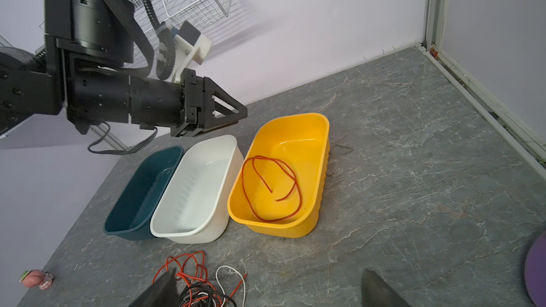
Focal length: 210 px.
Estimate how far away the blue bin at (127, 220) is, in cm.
57.8
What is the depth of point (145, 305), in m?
0.077
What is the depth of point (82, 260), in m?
0.562
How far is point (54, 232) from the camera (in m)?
0.689
